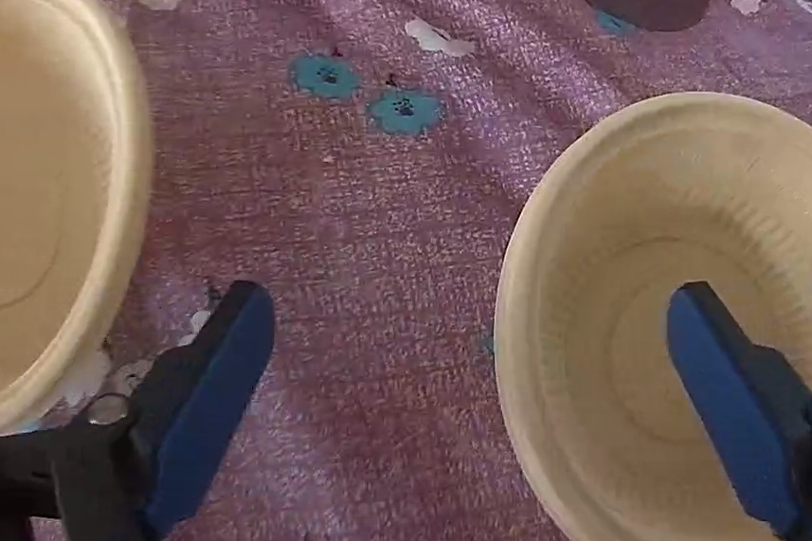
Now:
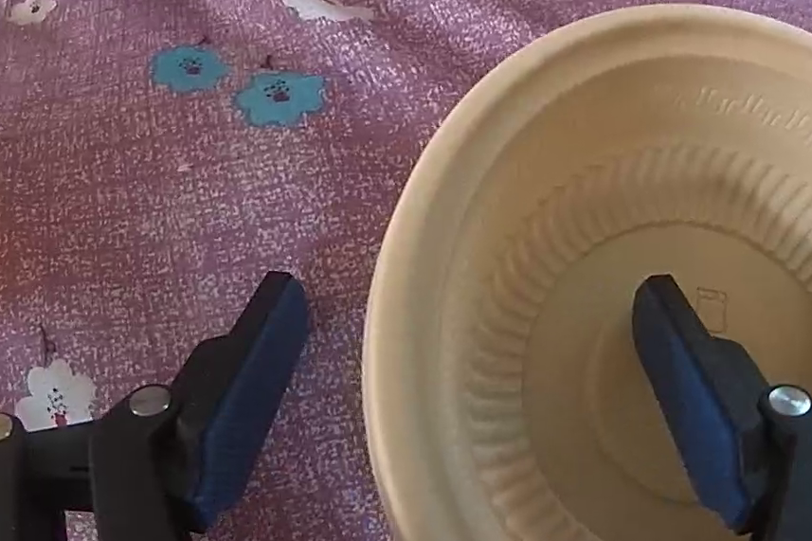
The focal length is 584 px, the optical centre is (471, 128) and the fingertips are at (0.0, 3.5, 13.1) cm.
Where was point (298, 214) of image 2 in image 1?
[420, 204]
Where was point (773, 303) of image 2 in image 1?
[746, 306]
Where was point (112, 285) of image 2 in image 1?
[270, 248]
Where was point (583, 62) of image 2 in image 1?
[643, 128]
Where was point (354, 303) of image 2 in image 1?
[459, 273]
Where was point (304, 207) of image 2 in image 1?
[424, 199]
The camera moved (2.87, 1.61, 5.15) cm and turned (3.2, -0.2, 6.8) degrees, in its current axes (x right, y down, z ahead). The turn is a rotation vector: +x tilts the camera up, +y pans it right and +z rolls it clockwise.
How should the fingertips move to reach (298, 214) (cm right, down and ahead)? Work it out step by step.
In image 1: (420, 204)
Lens distortion: small
Corrected for the turn = (420, 204) rotated by (-3.2, 0.2, -6.8) degrees = (433, 243)
Disparity in x = 433 - 298 = 135 px
Pixels from centre = 433 - 471 = -38 px
Depth = (focal length · move right - pixels from centre · move ahead) / disparity = (584 · 2.87 - (-38) · 5.15) / 135 = (1676.08 - (-195.7)) / 135 = 1871.78 / 135 = 13.9 cm
Right of the camera ≈ -4.3 cm
Down from the camera ≈ 2.1 cm
From the fingertips = (right, down, depth) - fingertips = (-4.3, 2.1, 13.9) - (0.0, 3.5, 13.1) = (-4.3, -1.4, 0.8) cm
Is that point where the fingertips would close? maybe
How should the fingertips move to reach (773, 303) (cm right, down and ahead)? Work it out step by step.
In image 1: (746, 306)
Lens distortion: too large to triangulate
Depth ≈ 13.0 cm
Right of the camera ≈ 7.7 cm
Down from the camera ≈ 4.5 cm
From the fingertips = (right, down, depth) - fingertips = (7.7, 4.5, 13.0) - (0.0, 3.5, 13.1) = (7.7, 1.0, -0.1) cm
Is that point where the fingertips would close? no
